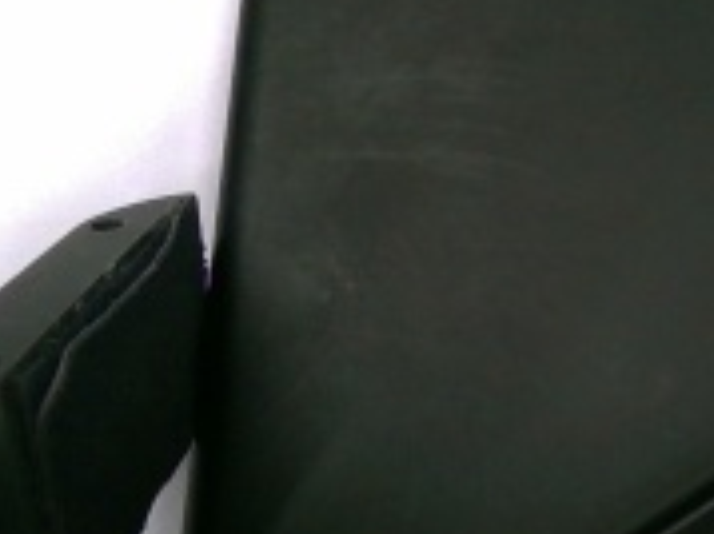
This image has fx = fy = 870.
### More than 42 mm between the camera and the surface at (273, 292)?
yes

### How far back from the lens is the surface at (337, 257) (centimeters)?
9.0

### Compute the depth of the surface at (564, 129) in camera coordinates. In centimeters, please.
8.9

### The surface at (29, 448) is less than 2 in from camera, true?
no

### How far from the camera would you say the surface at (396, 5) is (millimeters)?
95

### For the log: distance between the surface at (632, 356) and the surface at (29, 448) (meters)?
0.053

